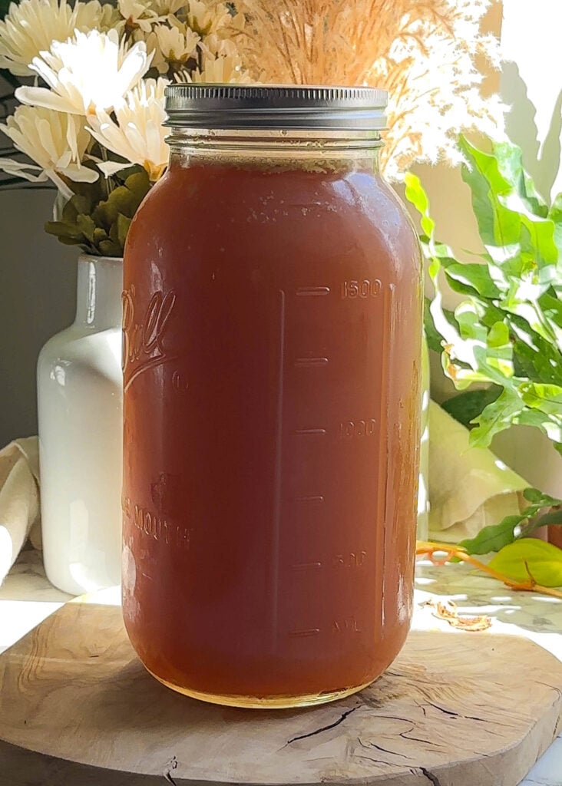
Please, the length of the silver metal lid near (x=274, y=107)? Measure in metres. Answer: 0.085 m
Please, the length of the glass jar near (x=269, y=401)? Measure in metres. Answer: 0.243 m
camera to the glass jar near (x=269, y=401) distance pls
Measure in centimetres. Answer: 68.2 cm
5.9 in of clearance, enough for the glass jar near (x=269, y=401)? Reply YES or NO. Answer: YES
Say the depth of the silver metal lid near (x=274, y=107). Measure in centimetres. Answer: 66.8 cm
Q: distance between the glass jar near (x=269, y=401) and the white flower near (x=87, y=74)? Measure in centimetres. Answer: 20.8 cm
